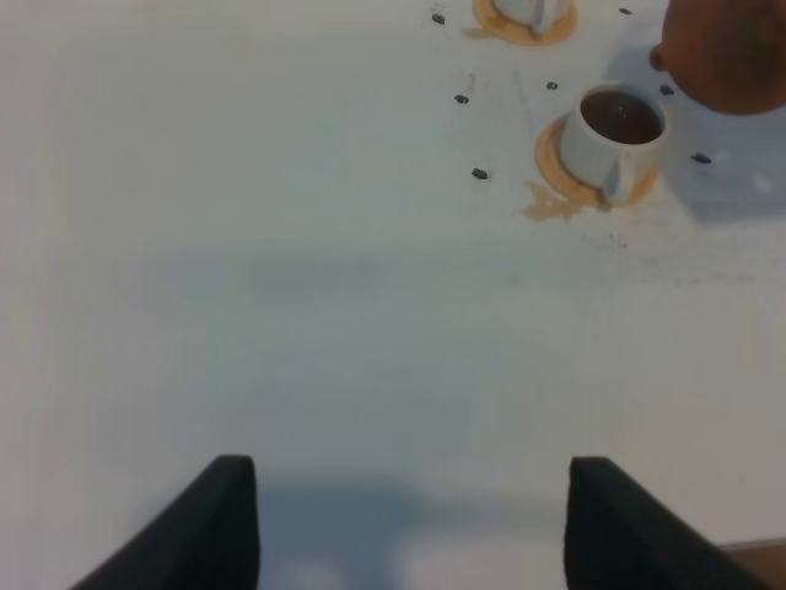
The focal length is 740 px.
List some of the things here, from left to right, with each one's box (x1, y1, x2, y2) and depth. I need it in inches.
- round brown coaster: [473, 0, 578, 45]; 20.2 in
- round brown coaster: [535, 117, 658, 209]; 17.7 in
- white coffee cup: [560, 82, 671, 203]; 16.6 in

